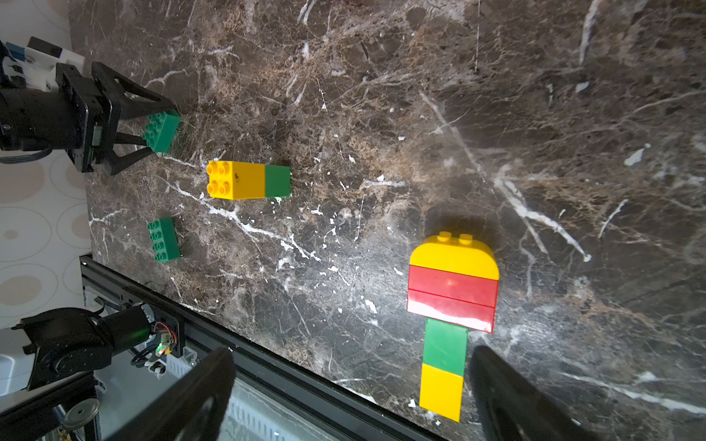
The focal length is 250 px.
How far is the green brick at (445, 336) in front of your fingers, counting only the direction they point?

roughly 7.5 cm

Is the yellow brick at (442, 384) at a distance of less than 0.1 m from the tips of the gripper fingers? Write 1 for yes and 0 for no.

0

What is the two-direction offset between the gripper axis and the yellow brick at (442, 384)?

right: 7.3 cm and down: 11.5 cm

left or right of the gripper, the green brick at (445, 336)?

right

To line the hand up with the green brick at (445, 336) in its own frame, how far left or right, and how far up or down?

right: 7.3 cm and down: 7.7 cm

